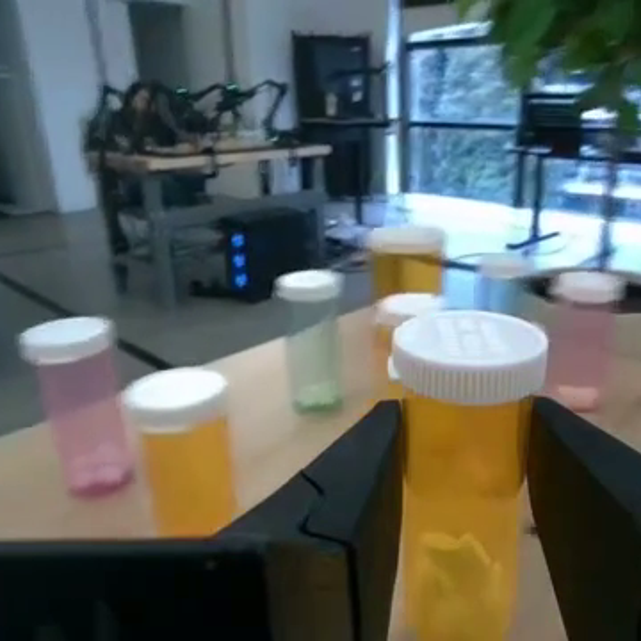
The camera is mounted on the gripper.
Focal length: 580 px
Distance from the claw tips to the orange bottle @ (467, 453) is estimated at 1.0 cm.
